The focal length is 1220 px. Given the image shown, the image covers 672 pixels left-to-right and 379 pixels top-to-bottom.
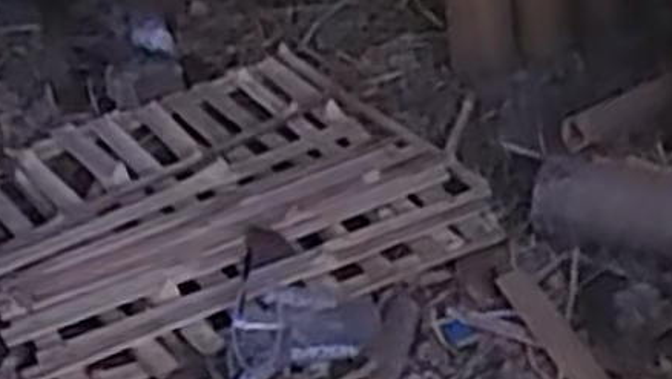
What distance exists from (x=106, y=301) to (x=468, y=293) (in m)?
0.357

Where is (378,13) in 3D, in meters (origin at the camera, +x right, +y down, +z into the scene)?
(0.059, -0.249, 1.732)

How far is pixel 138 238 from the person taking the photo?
50.25 inches

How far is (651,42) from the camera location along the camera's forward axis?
1.521 metres

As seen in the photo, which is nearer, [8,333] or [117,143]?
[8,333]

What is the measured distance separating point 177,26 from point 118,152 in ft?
1.275

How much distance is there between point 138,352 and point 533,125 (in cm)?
58.0

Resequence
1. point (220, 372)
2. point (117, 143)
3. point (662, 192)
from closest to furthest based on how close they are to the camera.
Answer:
1. point (220, 372)
2. point (662, 192)
3. point (117, 143)

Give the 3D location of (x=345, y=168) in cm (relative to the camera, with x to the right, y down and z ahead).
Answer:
(1.1, -2.4, 137.5)

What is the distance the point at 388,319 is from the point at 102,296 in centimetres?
28.3

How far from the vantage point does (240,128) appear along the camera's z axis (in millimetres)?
1455

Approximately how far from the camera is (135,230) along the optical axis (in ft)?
4.228

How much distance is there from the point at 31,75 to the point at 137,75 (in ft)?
0.462

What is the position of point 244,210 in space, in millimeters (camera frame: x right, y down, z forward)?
(-98, 23, 1310)

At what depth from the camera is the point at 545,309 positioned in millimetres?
1182

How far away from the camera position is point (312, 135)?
4.652 ft

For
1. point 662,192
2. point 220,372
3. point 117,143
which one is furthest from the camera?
point 117,143

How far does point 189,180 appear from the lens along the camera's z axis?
1.353 metres

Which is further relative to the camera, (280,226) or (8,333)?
(280,226)

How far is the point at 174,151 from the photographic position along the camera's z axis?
1.416 meters

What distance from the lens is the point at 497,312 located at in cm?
118.9

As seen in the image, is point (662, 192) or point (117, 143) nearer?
point (662, 192)

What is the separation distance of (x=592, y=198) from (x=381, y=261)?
0.227 metres
